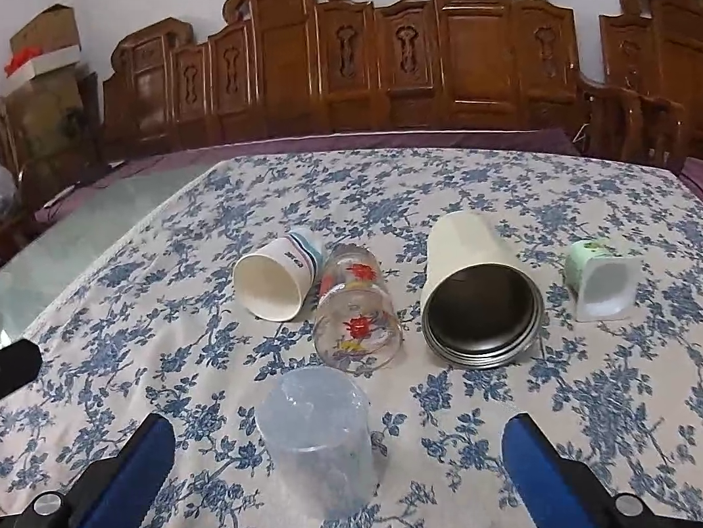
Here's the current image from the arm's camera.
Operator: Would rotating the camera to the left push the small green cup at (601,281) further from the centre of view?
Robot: yes
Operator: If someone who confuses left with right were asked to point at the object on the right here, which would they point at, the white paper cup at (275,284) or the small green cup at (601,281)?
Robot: the white paper cup
